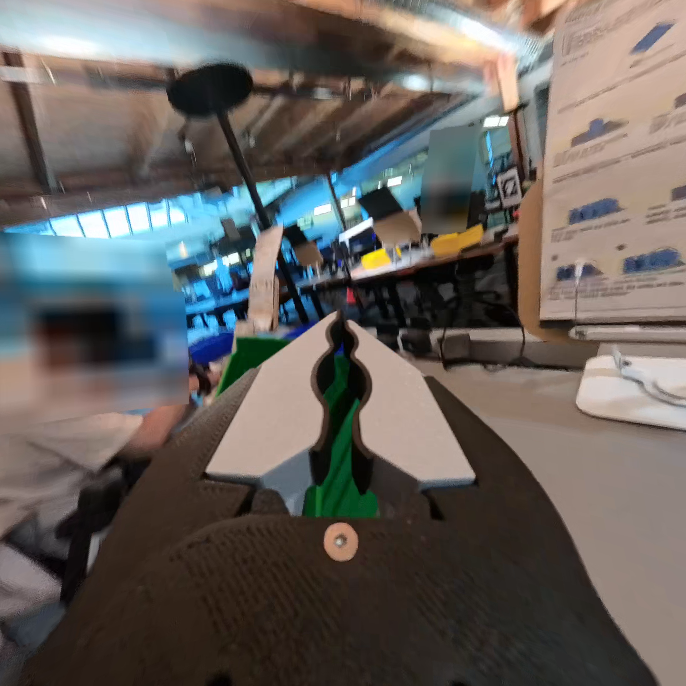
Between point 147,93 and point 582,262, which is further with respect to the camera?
point 147,93

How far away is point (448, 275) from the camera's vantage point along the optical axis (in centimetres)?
200.6

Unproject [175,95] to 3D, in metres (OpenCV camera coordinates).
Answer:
(-0.763, -1.128, 1.312)

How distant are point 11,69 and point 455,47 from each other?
4.877 m

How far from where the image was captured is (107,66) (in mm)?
2788

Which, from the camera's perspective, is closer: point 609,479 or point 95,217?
point 609,479

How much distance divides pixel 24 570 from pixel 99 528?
0.577m

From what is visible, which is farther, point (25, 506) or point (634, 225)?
point (25, 506)

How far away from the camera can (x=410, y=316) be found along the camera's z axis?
10.021 ft

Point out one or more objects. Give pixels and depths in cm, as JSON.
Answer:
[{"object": "cardboard box", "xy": [612, 167], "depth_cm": 34.4}, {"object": "green bin wall", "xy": [339, 464], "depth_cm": 26.8}]

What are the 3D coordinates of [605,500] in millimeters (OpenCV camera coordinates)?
(284, 170, 311)

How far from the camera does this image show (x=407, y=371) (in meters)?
0.096

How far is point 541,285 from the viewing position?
1.298 ft

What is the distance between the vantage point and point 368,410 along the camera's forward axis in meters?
0.081

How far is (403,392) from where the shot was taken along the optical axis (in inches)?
3.43

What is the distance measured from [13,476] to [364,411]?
3.192ft

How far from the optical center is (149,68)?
9.851 feet

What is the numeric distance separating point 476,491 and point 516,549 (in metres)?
0.011
